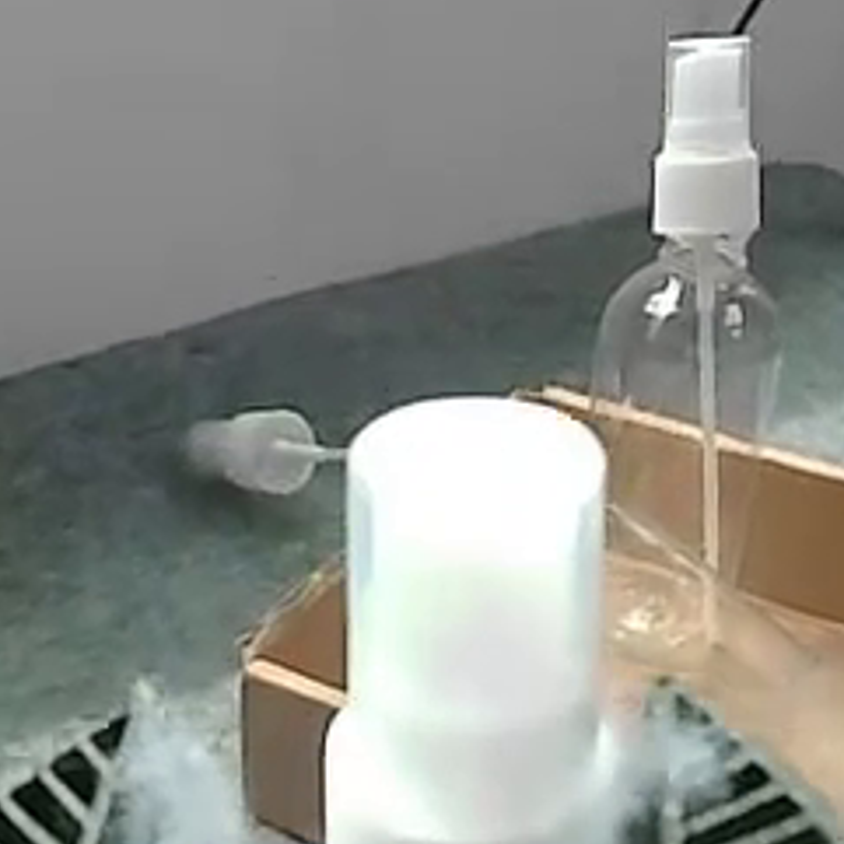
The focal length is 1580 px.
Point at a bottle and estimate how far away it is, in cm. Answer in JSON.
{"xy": [691, 327], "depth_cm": 36.1}
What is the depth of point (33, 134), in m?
0.506
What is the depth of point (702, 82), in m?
0.340
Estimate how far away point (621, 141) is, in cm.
67.9
